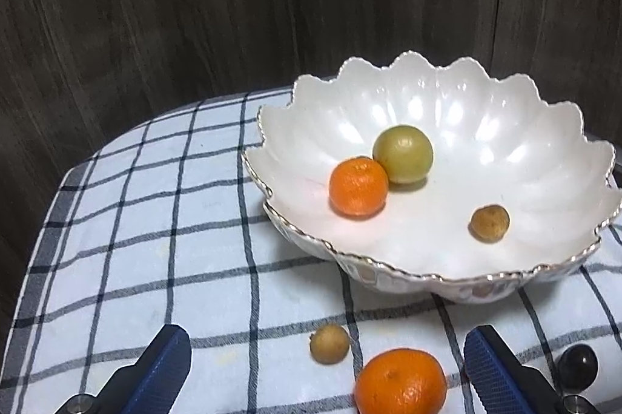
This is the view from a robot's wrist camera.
Input: Should the camera swing left or right to carry the small brown fruit at column 489, row 223 away from the centre of the view?
Output: Left.
Input: If the photo were rotated 180 degrees, which side would the white scalloped bowl at column 511, row 129 end up on, left or right?
Output: Left.
Input: If the camera rolled a half turn around its lens axis, which side of the image would the small brown fruit at column 489, row 223 be on, right or left?
Output: Left.
